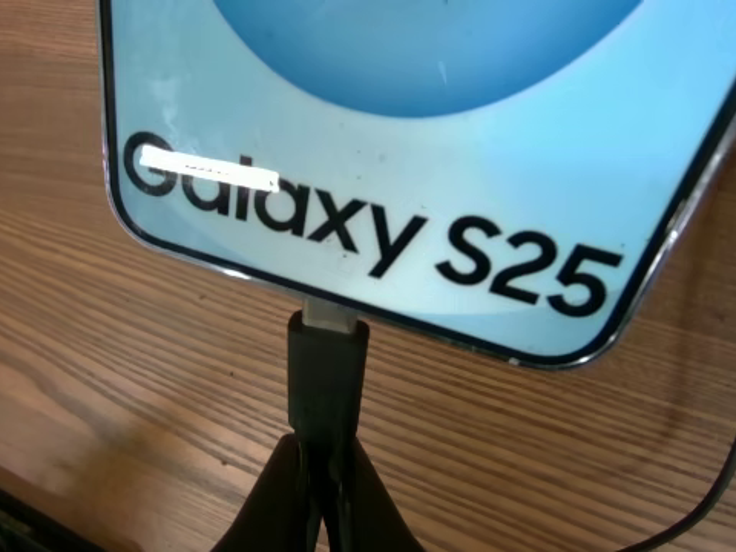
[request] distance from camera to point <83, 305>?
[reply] 348 mm
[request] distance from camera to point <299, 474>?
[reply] 75 mm
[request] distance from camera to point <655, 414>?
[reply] 250 mm
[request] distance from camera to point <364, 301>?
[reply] 64 mm
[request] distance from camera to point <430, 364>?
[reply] 279 mm
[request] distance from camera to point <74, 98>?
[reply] 340 mm
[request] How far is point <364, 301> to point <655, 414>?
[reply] 240 mm
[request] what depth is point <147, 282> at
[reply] 330 mm
